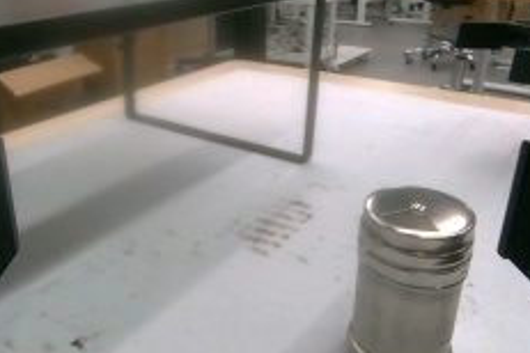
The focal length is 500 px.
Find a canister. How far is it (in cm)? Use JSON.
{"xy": [409, 287], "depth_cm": 18.1}
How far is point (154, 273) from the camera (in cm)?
28.2
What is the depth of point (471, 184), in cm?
37.6
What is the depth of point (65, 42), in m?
0.21
